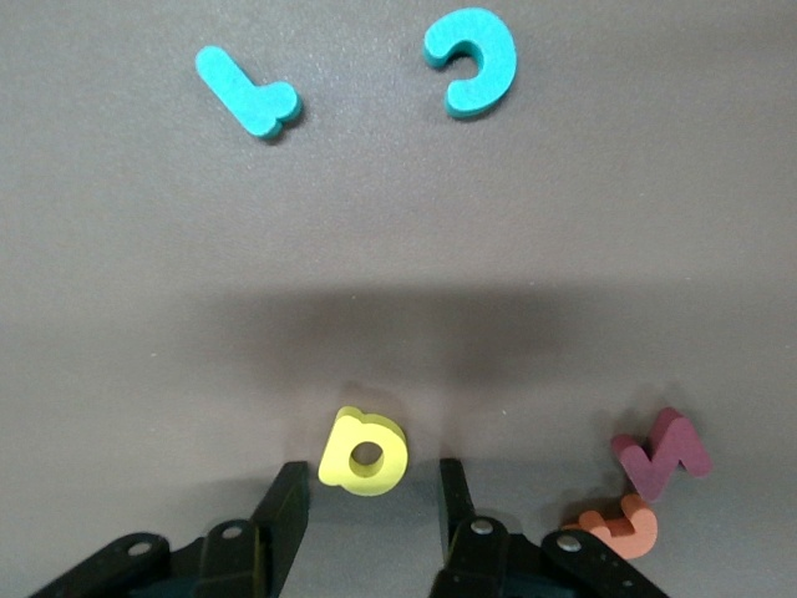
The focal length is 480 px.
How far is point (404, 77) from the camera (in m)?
0.130
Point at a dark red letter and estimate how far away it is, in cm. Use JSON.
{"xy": [661, 452], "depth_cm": 14.6}
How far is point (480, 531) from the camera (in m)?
0.114
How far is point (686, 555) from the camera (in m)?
0.163
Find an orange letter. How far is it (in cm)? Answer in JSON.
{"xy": [618, 526], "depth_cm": 15.6}
